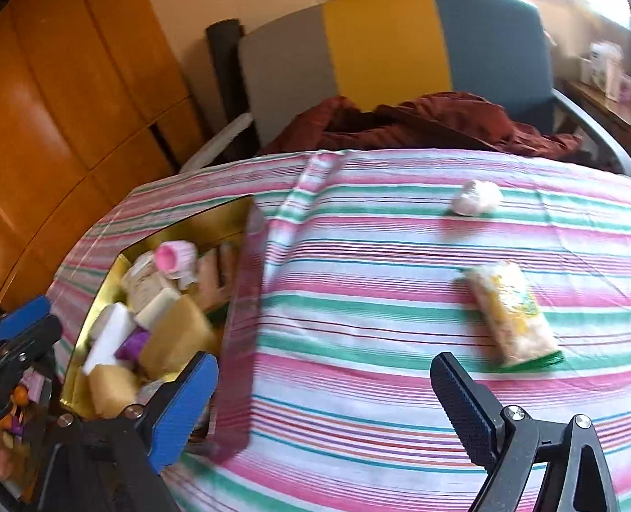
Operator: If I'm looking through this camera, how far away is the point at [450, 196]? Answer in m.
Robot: The point at [450, 196] sits about 0.310 metres away.
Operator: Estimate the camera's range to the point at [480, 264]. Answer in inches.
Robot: 9.2 inches.
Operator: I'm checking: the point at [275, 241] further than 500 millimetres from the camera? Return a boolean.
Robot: False
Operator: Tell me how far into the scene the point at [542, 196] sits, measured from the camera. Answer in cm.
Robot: 26.6 centimetres.
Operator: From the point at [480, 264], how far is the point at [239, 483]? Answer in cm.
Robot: 28.9 centimetres or so.
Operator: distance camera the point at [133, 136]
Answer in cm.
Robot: Around 97.4 centimetres.
